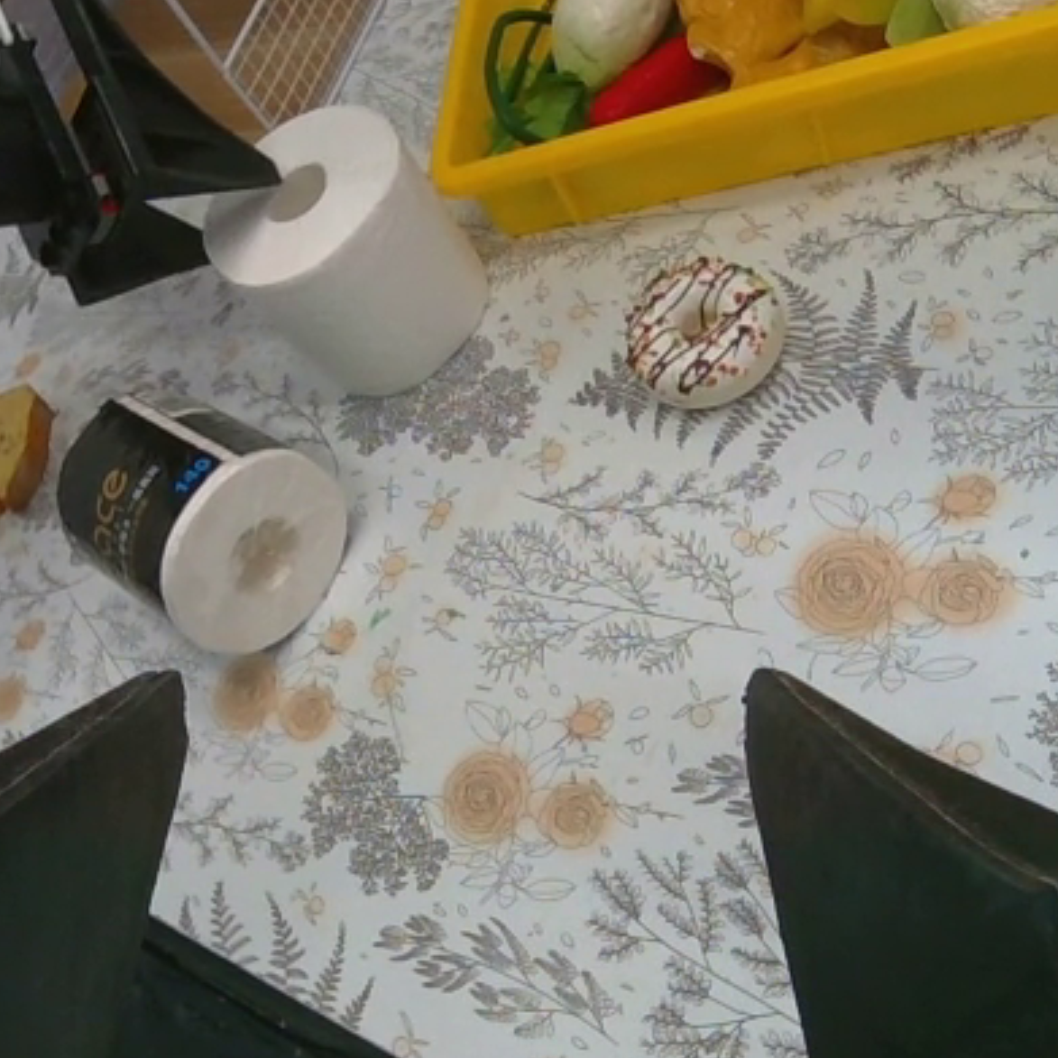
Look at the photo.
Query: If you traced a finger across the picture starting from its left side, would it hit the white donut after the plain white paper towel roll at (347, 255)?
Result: yes
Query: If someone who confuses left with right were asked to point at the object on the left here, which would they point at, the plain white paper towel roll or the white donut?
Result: the white donut
